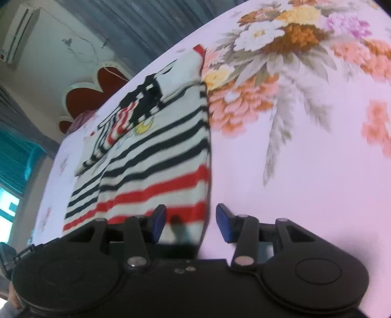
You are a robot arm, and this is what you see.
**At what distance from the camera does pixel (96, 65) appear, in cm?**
Maybe 149.3 cm.

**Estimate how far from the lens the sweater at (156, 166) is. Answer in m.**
Roughly 0.233 m.

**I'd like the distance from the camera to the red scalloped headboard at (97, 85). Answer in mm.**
1668 mm, roughly.

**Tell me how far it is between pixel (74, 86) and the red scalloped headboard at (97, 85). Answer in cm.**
About 33.1 cm.

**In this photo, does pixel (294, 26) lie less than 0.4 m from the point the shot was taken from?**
yes

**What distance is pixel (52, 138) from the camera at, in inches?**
It's about 76.1 in away.

